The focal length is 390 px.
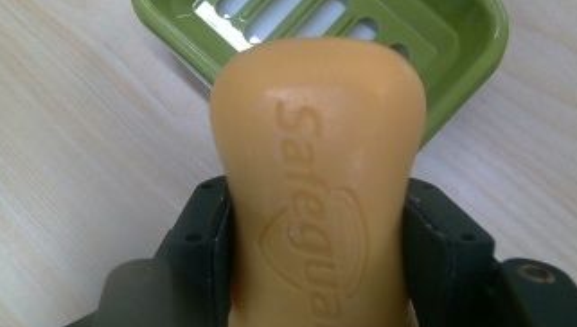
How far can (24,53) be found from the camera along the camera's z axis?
0.188 m

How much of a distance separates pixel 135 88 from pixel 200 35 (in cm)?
4.4

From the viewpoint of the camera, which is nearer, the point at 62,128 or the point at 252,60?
the point at 252,60

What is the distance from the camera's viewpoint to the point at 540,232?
166 millimetres

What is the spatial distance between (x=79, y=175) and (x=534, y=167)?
20.4 centimetres

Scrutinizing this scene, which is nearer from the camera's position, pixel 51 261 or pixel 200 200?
pixel 200 200

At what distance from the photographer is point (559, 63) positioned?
0.172m

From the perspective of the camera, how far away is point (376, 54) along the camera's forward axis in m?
0.080

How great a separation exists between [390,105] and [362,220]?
2.3 cm

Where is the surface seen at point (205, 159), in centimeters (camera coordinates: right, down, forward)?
(-3.8, -0.2, 17.8)

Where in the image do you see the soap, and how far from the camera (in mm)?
(317, 191), 76 mm

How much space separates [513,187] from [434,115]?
6.1 centimetres

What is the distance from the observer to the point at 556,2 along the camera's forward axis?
174 millimetres

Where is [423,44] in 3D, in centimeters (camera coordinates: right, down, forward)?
(5.6, -4.9, 16.6)

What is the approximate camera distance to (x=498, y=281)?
67 millimetres

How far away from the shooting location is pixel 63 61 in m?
0.186

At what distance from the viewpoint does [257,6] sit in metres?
0.175

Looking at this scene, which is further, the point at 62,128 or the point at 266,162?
the point at 62,128
